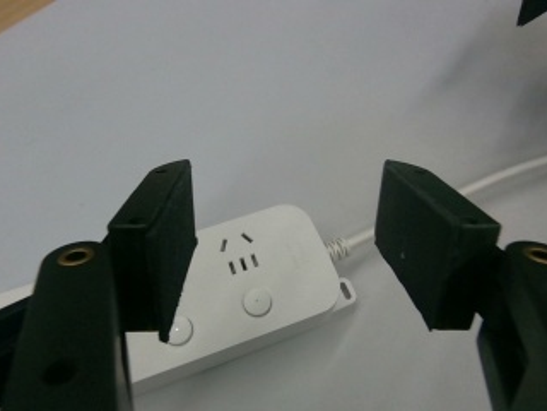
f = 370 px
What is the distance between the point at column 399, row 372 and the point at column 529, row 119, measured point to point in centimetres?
roughly 23.2 cm
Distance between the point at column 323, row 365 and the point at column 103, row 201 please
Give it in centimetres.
roughly 18.2 cm
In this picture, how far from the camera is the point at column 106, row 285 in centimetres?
roughly 6.6 cm
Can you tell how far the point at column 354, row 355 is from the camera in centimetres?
roughly 21.1 cm
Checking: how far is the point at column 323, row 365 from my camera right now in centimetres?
roughly 20.7 cm
